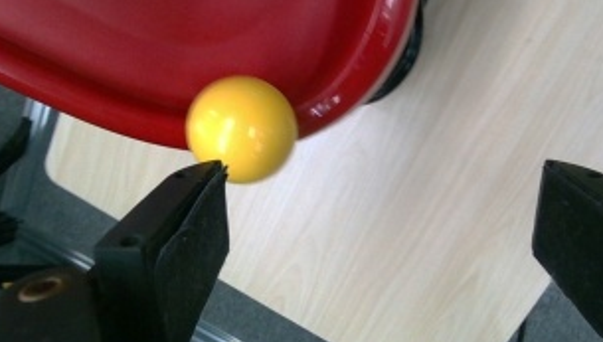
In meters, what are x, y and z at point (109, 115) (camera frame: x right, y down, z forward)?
(-0.061, -0.018, 0.143)

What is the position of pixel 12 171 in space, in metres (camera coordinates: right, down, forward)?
(-0.882, -0.001, 1.392)

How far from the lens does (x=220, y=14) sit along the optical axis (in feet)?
0.509

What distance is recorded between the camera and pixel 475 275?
1.503 ft

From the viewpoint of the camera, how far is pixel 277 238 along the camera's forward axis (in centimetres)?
50.9

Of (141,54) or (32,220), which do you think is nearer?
(141,54)

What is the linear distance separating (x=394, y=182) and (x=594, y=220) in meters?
0.388

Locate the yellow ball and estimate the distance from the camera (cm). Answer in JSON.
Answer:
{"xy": [242, 127], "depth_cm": 11.8}

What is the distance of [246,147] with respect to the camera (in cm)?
11.9

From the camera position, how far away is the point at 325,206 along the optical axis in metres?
0.485

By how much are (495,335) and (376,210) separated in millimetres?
194

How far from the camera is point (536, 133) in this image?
40.9 cm

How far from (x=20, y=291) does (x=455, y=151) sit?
0.422 meters

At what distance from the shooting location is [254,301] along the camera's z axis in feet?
4.190

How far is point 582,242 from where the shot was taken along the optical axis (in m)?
0.078

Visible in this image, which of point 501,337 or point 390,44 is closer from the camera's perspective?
point 390,44

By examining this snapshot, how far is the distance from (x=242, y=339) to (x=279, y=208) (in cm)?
94.5

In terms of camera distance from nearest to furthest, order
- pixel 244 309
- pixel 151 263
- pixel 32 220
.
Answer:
pixel 151 263 < pixel 244 309 < pixel 32 220
